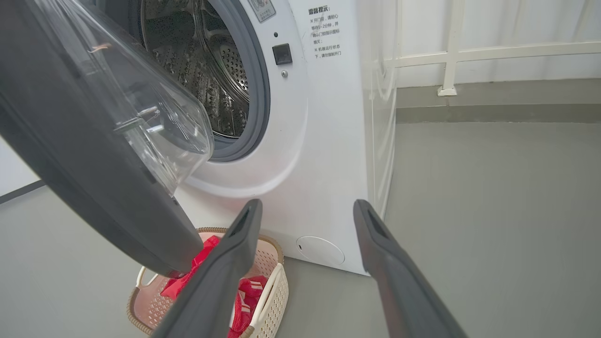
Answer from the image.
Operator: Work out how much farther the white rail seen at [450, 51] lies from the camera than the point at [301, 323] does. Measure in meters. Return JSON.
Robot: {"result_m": 0.364}
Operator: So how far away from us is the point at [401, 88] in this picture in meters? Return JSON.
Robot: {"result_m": 0.975}
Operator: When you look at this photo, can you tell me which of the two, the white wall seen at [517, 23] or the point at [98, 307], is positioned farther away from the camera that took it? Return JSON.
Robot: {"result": "white wall seen at [517, 23]"}
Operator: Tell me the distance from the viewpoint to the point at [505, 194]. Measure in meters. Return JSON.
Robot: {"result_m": 0.555}
